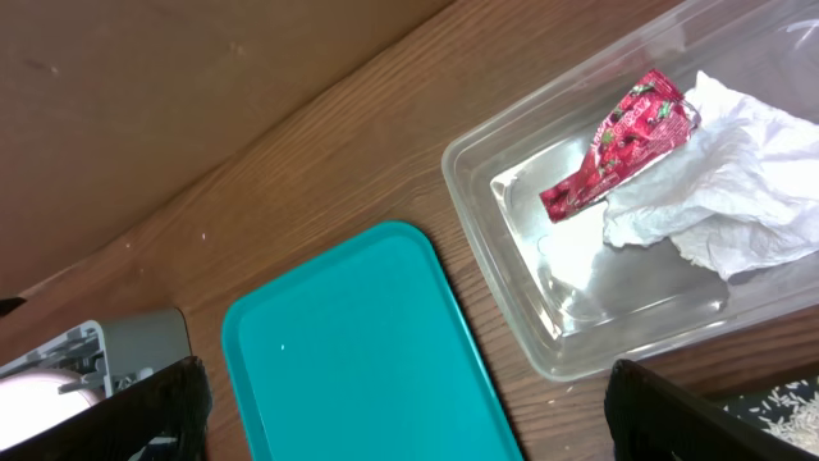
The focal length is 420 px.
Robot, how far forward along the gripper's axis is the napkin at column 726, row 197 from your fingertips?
184 millimetres
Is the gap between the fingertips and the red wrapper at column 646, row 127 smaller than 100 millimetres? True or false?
false
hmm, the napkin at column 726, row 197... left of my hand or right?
right
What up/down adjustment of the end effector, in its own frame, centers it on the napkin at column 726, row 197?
down: 23 millimetres
